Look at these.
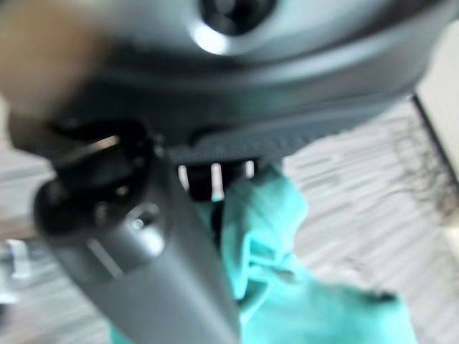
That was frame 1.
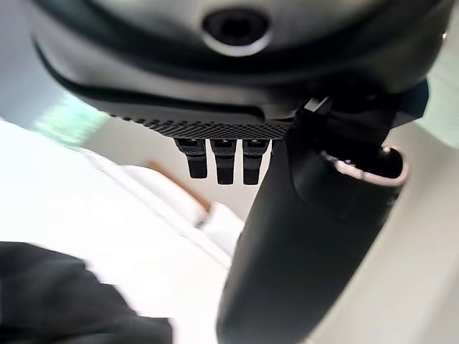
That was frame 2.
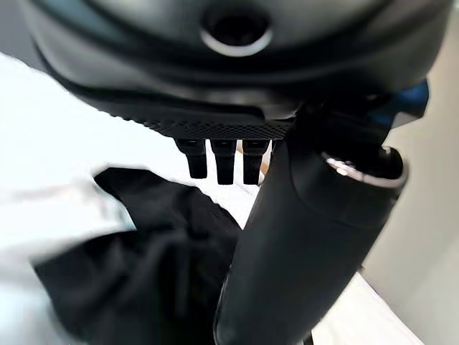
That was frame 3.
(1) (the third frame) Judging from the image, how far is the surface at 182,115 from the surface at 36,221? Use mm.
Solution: 188
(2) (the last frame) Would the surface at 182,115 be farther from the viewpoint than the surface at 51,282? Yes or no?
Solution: no
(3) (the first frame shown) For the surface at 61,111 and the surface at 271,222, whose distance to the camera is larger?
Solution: surface at 271,222
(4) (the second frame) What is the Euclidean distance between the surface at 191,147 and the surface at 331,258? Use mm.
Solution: 113
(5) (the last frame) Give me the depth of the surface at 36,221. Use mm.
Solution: 176
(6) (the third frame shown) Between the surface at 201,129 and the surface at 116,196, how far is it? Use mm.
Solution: 240
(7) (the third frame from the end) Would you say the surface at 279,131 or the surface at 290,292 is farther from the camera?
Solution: surface at 290,292
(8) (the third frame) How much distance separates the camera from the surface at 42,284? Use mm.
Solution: 140
